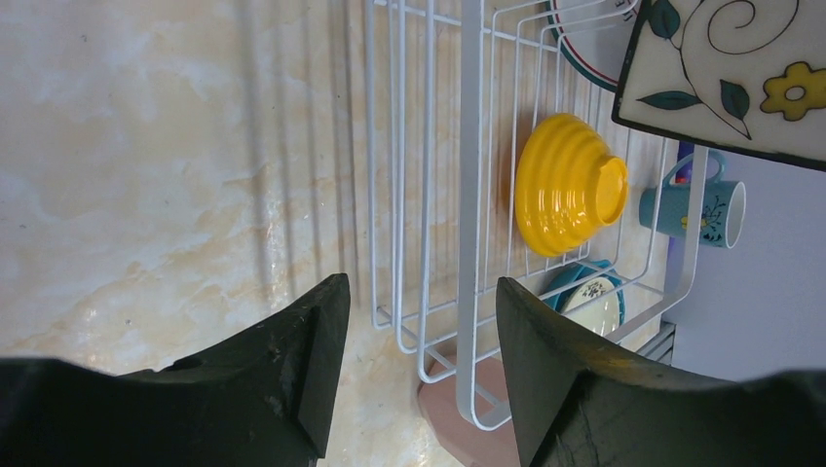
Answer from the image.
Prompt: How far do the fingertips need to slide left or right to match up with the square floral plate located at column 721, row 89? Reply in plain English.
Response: Roughly 200 millimeters to the right.

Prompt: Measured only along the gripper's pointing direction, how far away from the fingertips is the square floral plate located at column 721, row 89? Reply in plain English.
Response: 171 millimeters ahead.

